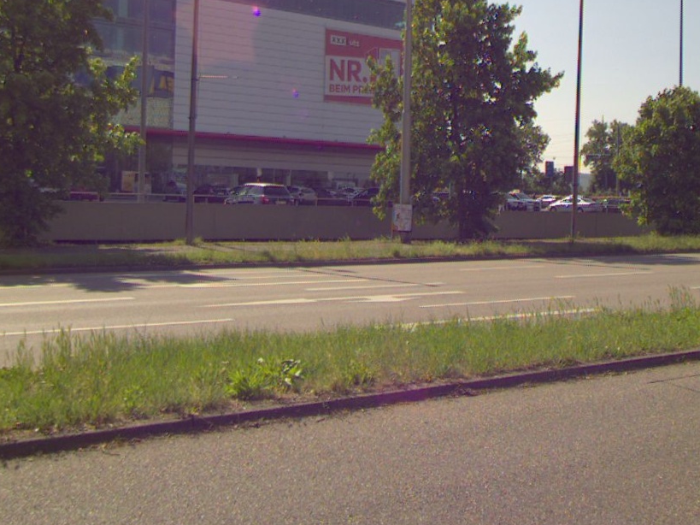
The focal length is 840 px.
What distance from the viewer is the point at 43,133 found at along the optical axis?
21849 millimetres

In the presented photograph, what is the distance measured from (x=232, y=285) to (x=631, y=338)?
7495mm

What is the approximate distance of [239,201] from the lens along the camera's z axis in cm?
3234

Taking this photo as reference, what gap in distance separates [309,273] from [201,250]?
466 cm

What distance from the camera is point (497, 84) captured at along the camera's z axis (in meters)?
31.3

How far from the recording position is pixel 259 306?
35.6 feet

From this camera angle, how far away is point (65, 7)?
21986 mm

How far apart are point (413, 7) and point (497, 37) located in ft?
12.9

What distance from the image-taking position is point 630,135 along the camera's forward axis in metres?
39.2

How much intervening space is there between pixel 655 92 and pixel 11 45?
1115 inches

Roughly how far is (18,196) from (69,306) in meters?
12.8

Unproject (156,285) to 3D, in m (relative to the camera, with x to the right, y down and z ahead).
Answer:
(-3.18, 0.35, 13.91)

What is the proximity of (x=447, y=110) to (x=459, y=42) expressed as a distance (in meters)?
4.69

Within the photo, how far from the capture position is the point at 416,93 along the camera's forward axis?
30.5 m

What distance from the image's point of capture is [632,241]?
2809 cm

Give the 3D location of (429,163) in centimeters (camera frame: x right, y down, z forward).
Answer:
(273, -327, 2880)

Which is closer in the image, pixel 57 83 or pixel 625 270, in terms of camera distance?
pixel 625 270

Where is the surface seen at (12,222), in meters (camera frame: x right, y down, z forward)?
(-9.02, -1.03, 22.33)

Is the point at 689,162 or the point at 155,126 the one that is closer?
the point at 689,162

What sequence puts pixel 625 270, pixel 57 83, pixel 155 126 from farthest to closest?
pixel 155 126 > pixel 57 83 > pixel 625 270

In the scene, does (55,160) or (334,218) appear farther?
(334,218)

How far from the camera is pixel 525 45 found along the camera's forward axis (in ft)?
103

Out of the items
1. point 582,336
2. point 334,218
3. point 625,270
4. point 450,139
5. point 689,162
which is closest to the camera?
point 582,336
